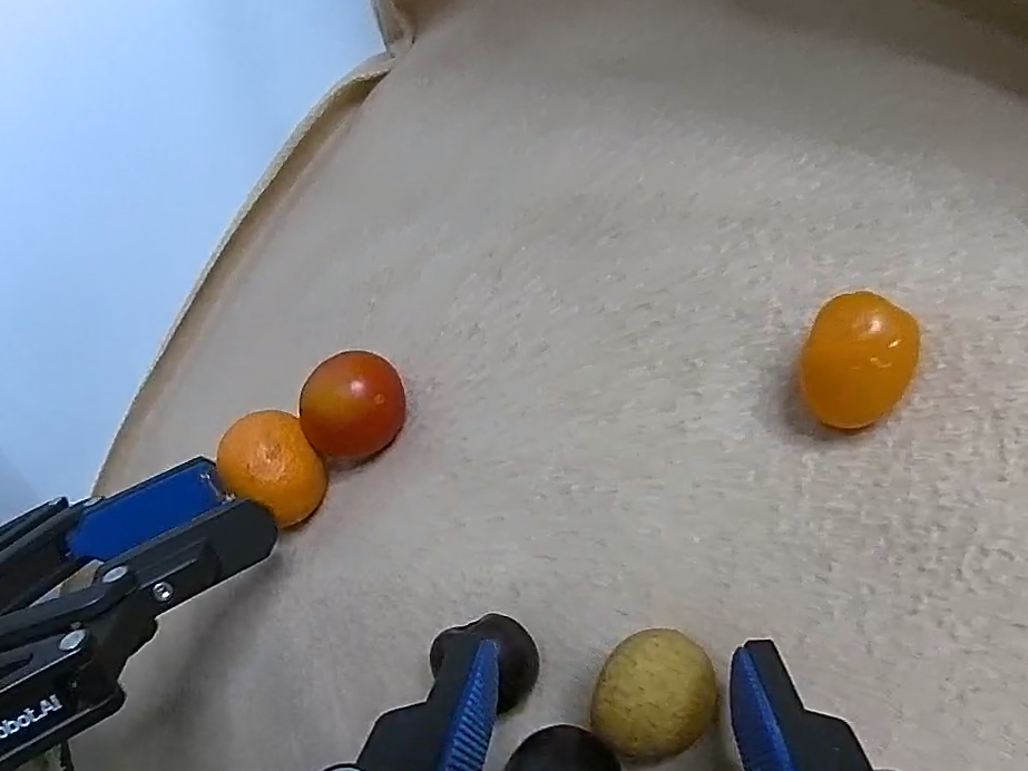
Input: Sweeping your eyes left to right across the picture, which one do you see second, the kumquat or the yellow-brown fruit at (656, 692)?
1: the kumquat
2: the yellow-brown fruit
Output: 1
Input: If a reach ended at the kumquat instead of the yellow-brown fruit at (656, 692), which way must the arm go to fix it, left or right?
1: right
2: left
Output: 2
Input: If each object's y is its pixel distance from the top edge of the image, which is nearer zero, the yellow-brown fruit at (656, 692) or the kumquat?
1: the yellow-brown fruit
2: the kumquat
Output: 2
